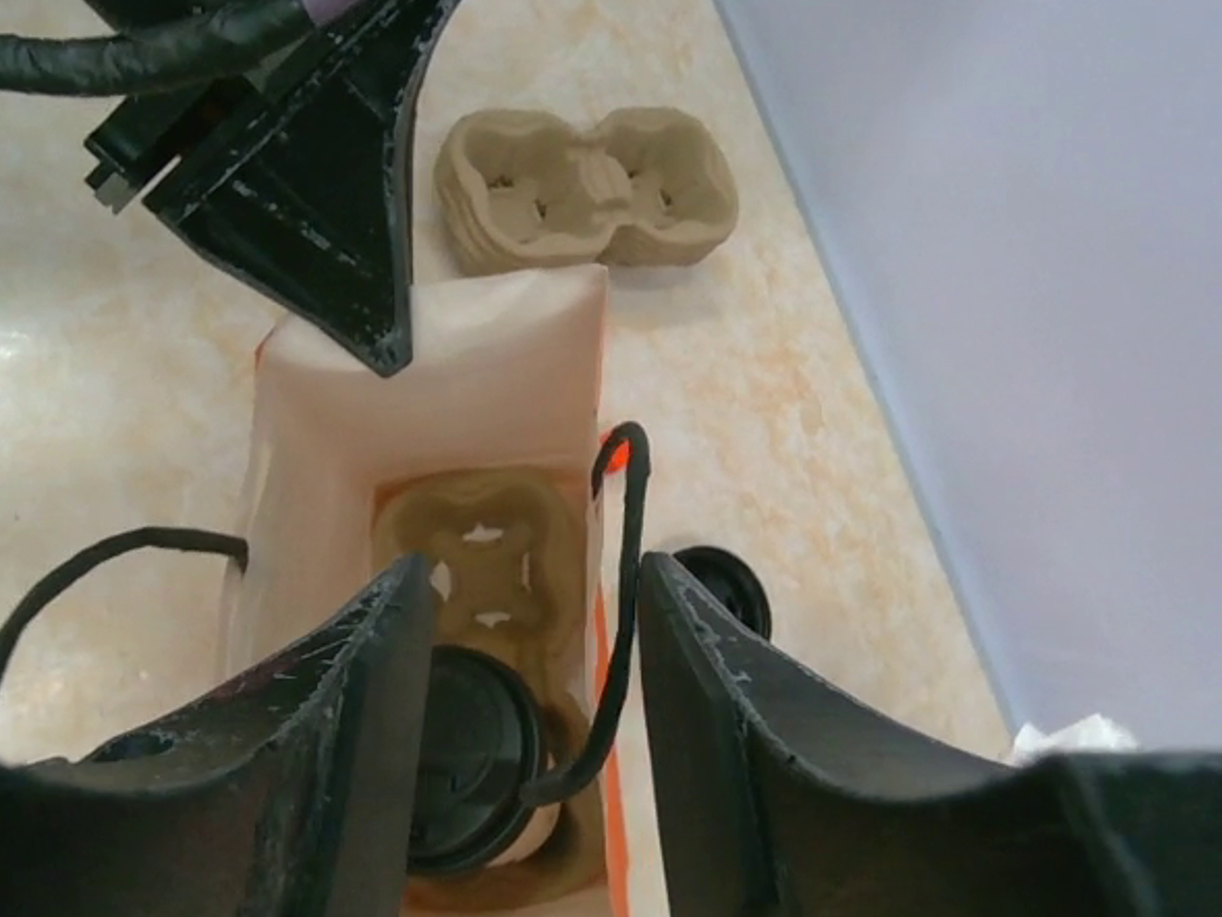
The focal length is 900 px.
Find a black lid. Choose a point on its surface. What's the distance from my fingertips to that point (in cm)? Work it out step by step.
Where the fingertips would meet: at (534, 568), depth ≈ 14.9 cm
Black lid: at (482, 758), depth ≈ 36.0 cm
Forward = object depth − fingertip depth = 36.0 − 14.9 = 21.1 cm
Right of the fingertips ≈ -2.7 cm
Down from the fingertips ≈ 10.6 cm
Distance = √(forward² + right² + down²) = √(21.1² + (-2.7)² + 10.6²) = 23.8 cm
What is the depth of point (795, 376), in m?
0.72
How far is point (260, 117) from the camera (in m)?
0.21
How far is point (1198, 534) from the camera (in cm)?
60.3
